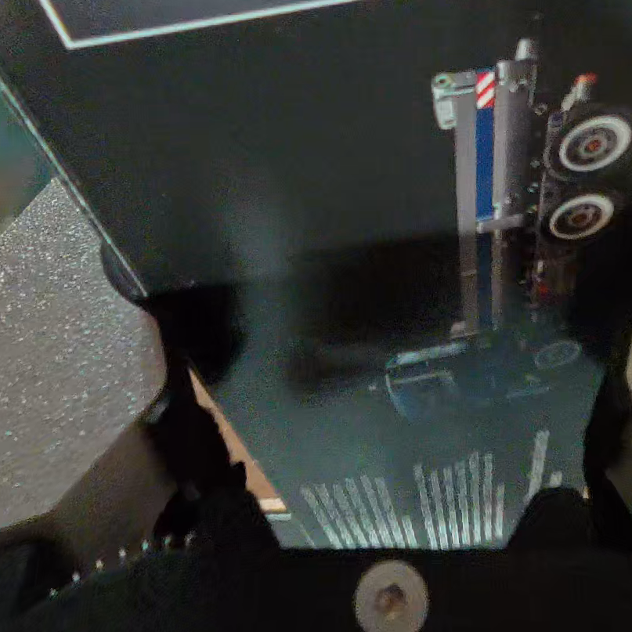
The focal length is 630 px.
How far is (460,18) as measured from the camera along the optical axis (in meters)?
0.055

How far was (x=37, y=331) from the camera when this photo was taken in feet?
0.278

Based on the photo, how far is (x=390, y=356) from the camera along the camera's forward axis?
10.0 cm

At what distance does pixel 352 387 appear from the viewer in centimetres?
10.5

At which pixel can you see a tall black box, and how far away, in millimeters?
(298,65), 59 millimeters

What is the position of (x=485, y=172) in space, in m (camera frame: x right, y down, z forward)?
(0.020, -0.017, 0.071)

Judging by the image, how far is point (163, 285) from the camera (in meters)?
0.085

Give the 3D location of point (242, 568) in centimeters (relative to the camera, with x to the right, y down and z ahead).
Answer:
(-0.5, 1.9, 5.9)

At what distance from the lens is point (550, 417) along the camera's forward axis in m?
0.118

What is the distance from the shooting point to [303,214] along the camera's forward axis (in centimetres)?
7.5

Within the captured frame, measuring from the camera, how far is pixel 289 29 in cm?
5.6
